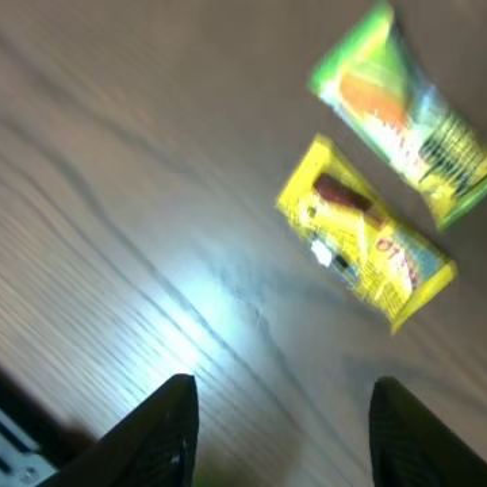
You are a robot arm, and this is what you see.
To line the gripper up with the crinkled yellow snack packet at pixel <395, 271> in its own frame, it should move 6.6 cm right and 5.3 cm down.
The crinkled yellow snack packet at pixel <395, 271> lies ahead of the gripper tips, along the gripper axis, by 14.8 cm.
